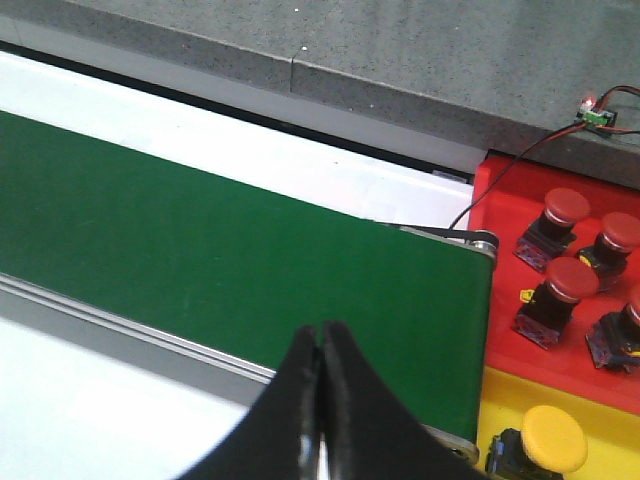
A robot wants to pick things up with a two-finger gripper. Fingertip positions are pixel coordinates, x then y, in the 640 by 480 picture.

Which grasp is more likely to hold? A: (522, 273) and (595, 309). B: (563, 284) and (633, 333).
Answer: A

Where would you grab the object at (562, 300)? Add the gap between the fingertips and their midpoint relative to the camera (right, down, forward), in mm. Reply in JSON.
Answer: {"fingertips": [[522, 276], [591, 321]], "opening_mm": 58, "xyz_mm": [188, 55, 390]}

